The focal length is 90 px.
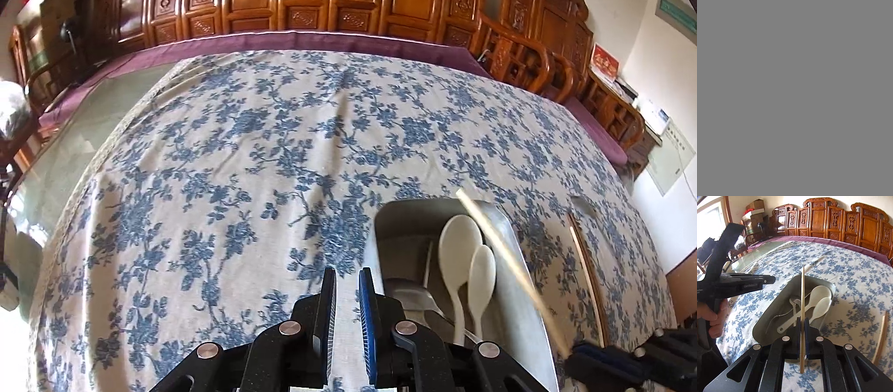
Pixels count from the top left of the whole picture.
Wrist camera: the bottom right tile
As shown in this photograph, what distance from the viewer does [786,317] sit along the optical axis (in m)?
0.233

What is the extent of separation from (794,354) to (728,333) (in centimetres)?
27.6

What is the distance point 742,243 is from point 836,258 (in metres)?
1.727

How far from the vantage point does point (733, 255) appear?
3.955ft

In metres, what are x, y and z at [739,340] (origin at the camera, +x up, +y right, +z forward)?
(-0.127, -0.159, 0.205)

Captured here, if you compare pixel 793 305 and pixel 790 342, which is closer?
pixel 790 342

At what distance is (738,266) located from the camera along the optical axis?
542mm

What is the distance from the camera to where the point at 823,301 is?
0.740ft

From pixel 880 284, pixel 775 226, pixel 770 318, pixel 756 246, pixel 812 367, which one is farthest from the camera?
pixel 775 226

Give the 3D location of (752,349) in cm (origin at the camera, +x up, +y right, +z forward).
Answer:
(-4.6, -3.6, 6.1)

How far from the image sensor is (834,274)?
0.326m

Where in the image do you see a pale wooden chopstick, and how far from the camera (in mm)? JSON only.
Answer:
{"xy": [802, 301], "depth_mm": 142}

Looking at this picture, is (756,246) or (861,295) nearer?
(861,295)

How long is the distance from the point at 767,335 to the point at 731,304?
21.8cm

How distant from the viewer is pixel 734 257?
1.220 meters

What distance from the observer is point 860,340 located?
15.8 cm

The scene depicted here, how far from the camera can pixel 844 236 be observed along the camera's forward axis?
2.906ft

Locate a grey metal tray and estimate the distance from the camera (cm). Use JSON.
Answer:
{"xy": [766, 321], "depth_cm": 19.9}

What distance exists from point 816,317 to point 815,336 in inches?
5.45
